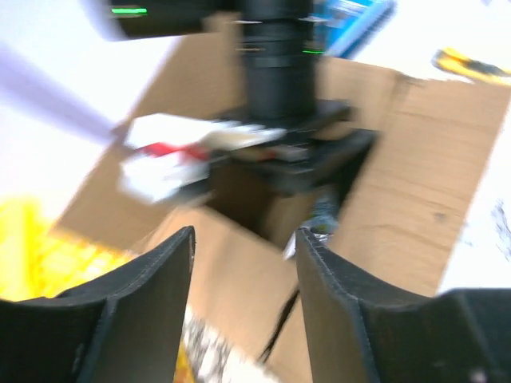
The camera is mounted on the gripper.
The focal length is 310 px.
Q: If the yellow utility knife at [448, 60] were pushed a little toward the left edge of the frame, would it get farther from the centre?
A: No.
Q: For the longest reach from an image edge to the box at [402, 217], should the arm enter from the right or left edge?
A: Left.
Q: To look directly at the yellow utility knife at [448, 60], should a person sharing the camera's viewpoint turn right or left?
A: Right.
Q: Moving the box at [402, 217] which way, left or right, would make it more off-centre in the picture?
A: Right.
